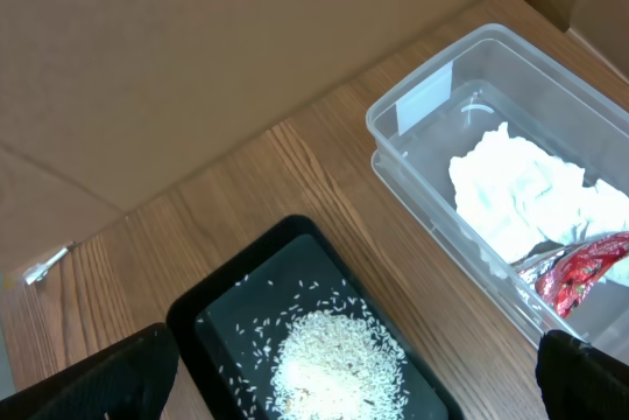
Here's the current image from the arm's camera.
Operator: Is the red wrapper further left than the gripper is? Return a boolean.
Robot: False
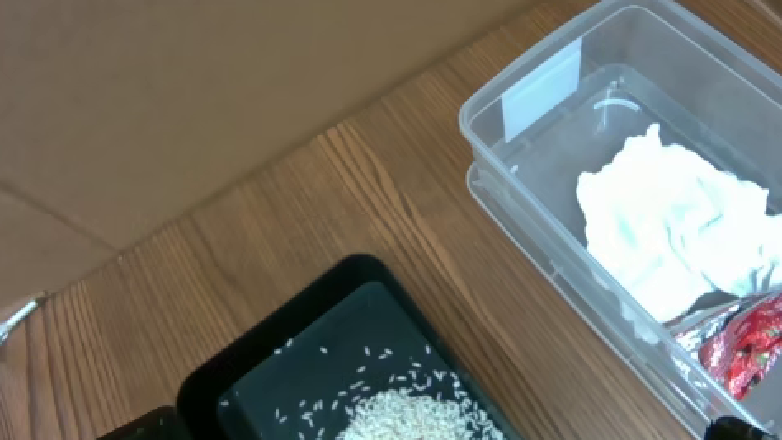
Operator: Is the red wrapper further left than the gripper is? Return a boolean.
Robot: False
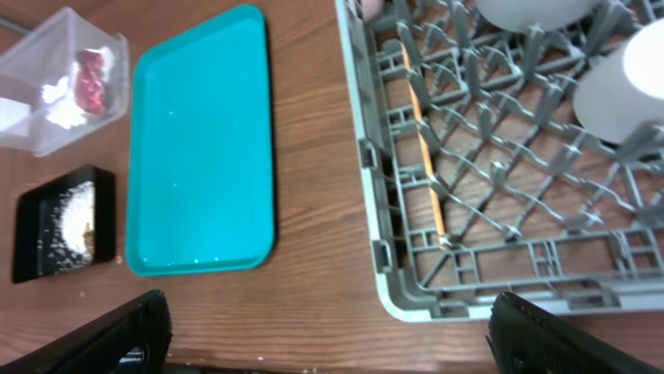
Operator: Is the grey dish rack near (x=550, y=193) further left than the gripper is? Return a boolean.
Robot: False
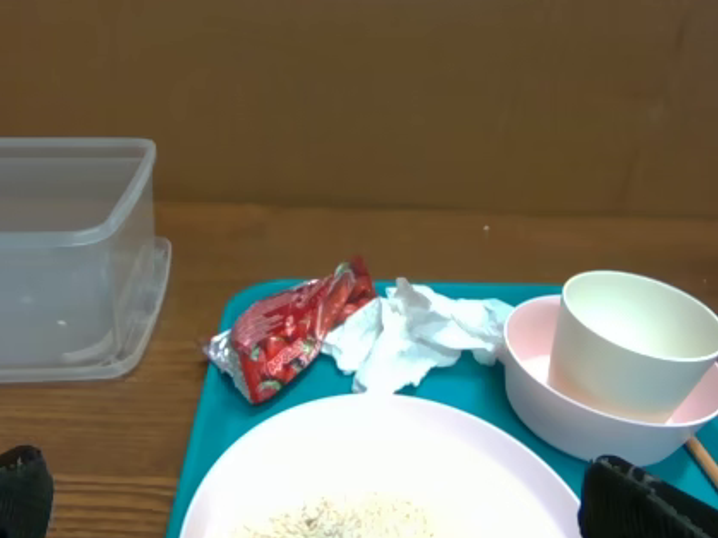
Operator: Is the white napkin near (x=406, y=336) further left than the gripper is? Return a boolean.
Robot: False
